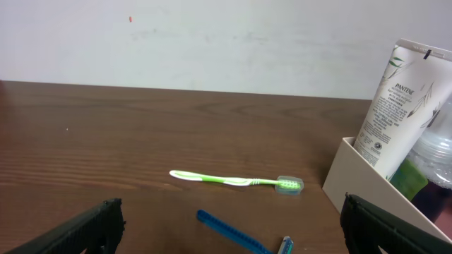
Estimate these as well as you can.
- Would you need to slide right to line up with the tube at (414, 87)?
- Yep
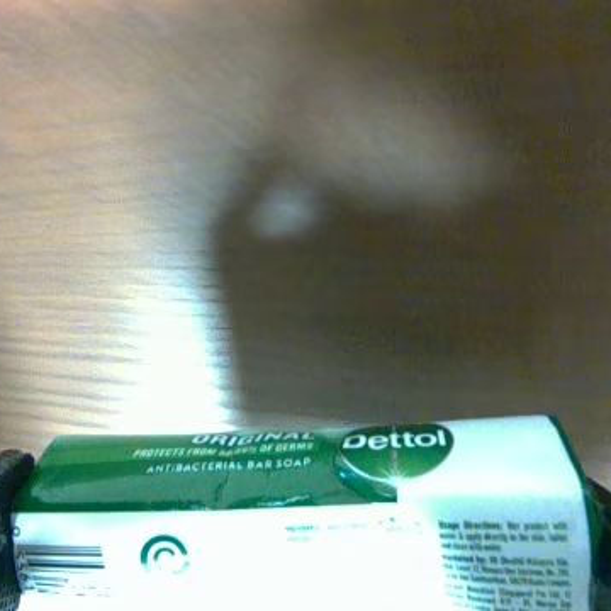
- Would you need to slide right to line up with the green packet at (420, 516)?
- Yep
